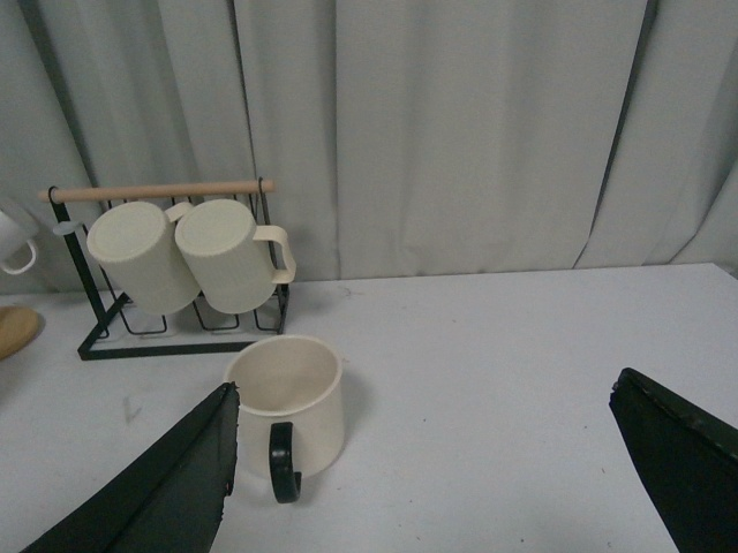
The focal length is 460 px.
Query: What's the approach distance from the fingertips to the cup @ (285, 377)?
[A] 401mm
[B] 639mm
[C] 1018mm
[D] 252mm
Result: D
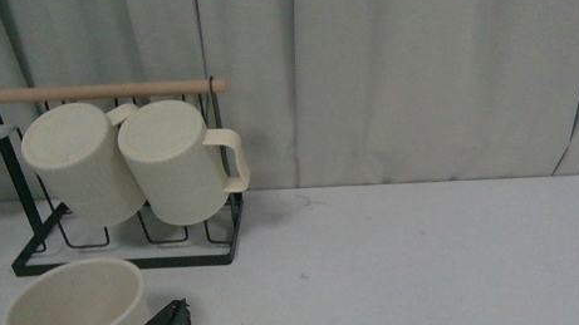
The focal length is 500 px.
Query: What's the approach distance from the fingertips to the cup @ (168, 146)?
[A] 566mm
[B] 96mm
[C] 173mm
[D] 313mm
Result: D
